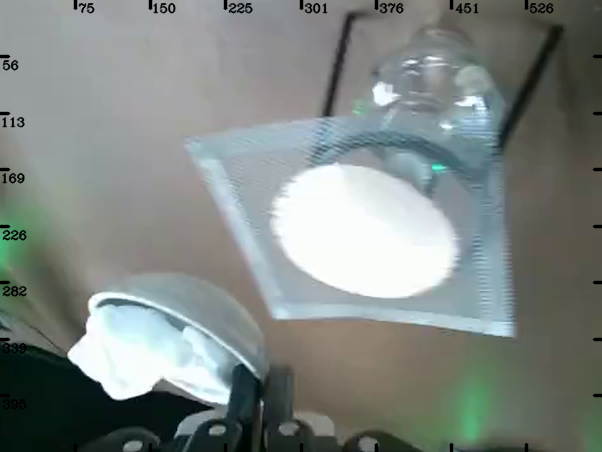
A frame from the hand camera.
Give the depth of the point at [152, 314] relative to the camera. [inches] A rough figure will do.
roughly 6in
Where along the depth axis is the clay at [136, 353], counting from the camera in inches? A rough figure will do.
roughly 6in
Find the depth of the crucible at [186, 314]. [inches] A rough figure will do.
roughly 6in
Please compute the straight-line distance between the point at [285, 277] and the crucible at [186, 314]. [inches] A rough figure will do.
roughly 5in
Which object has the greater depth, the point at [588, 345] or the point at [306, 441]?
the point at [588, 345]
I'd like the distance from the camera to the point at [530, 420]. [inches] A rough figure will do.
roughly 20in
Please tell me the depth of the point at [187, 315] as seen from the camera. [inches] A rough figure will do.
roughly 6in
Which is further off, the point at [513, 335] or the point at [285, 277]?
the point at [513, 335]
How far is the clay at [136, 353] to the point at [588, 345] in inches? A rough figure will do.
roughly 15in
